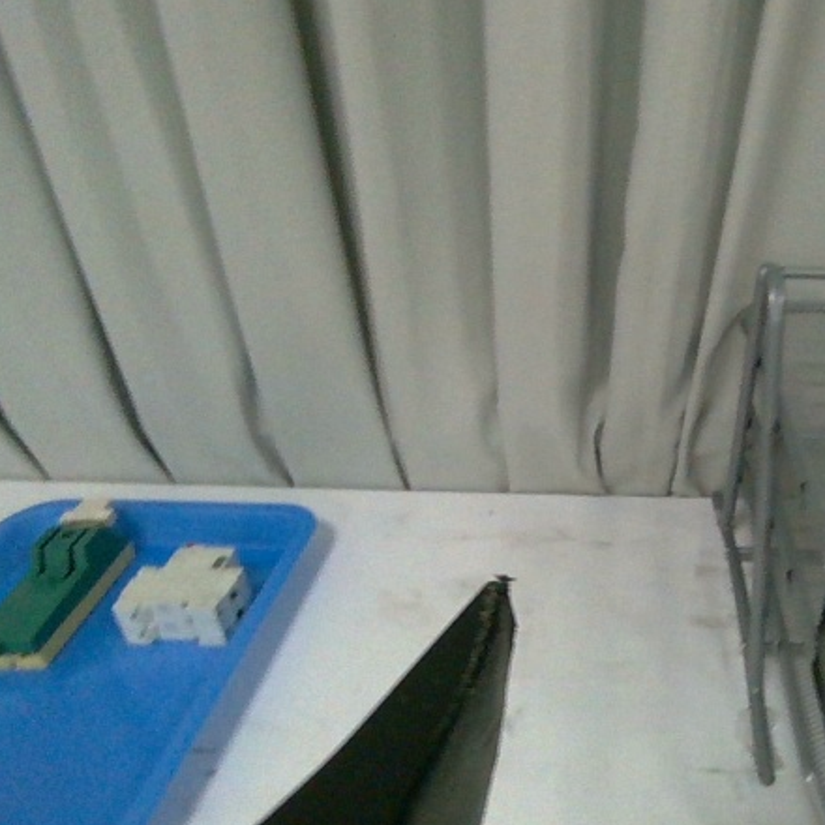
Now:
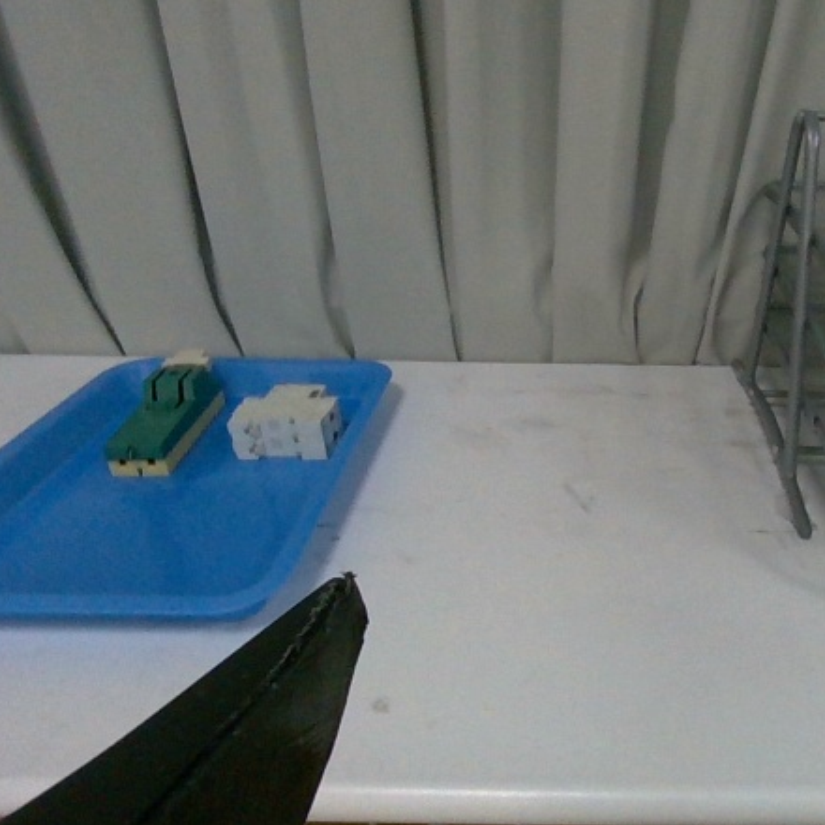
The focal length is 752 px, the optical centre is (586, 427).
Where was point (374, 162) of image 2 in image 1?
[286, 294]
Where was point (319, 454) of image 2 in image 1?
[217, 640]
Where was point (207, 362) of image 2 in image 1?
[110, 515]
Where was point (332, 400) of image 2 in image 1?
[237, 571]
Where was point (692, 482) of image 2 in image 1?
[641, 685]
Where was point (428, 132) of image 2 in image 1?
[348, 258]
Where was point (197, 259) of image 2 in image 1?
[108, 389]
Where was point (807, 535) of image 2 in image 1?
[769, 779]
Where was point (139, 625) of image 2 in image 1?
out of view
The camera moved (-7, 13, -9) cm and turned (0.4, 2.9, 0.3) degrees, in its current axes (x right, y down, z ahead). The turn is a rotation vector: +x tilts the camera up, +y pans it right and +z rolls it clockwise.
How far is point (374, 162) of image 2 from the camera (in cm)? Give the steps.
Match in image 1: (286, 294)
Lens distortion: small
Corrected for the turn = (286, 294) rotated by (-0.4, -2.9, -0.3) degrees = (241, 298)
Shift in y = 298 - 162 = 136 px
Pixels from centre = 298 - 427 = -129 px
Depth = (focal length * move down - pixels from centre * move ahead) / shift = (752 * 13 - (-129) * (-9)) / 136 = (9776 - 1161) / 136 = 8615 / 136 = 63.3 cm
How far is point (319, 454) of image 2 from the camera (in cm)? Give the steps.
Match in image 1: (217, 640)
Lens distortion: small
Corrected for the turn = (217, 640) rotated by (-0.4, -2.9, -0.3) degrees = (169, 654)
Shift in y = 654 - 454 = 200 px
Pixels from centre = 654 - 427 = 227 px
Depth = (focal length * move down - pixels from centre * move ahead) / shift = (752 * 13 - 227 * (-9)) / 200 = (9776 - (-2043)) / 200 = 11819 / 200 = 59.1 cm
